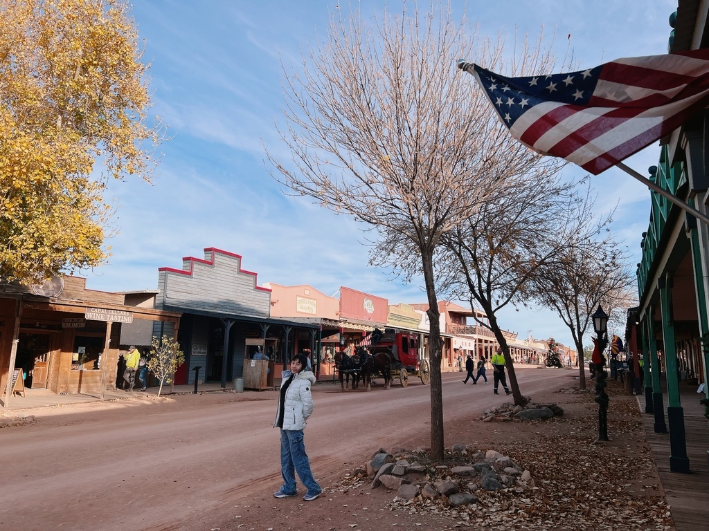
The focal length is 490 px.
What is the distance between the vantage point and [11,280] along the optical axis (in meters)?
13.8

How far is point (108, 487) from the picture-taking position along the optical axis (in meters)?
6.48

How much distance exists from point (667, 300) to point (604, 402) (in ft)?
8.93

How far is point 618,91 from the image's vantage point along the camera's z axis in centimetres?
349

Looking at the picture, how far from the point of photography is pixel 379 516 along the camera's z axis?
5.32m

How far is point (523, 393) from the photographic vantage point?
2214 centimetres

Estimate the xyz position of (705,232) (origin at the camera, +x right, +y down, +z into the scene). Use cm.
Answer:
(297, -28, 416)

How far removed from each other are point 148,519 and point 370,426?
23.7 feet

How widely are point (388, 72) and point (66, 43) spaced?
11.9m

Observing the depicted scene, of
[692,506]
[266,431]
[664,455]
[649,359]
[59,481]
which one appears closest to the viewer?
[692,506]

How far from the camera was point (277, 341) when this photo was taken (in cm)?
2722

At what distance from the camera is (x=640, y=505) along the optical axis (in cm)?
562

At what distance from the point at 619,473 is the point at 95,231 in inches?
520

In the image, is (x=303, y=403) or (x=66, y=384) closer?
(x=303, y=403)

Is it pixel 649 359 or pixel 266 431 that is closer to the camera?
pixel 266 431

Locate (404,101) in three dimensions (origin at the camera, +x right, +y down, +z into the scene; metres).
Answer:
(0.79, -2.64, 7.91)

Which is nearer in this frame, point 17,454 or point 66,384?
point 17,454

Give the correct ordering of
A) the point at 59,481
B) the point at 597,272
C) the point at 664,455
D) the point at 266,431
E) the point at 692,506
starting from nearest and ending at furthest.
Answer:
the point at 692,506, the point at 59,481, the point at 664,455, the point at 266,431, the point at 597,272

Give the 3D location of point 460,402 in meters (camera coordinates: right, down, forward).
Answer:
(3.77, 4.91, 17.59)

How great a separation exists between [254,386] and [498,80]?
20454 mm

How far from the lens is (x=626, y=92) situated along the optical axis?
3.46 m

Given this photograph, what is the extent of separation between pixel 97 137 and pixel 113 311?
6.10m

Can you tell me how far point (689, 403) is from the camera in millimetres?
16938
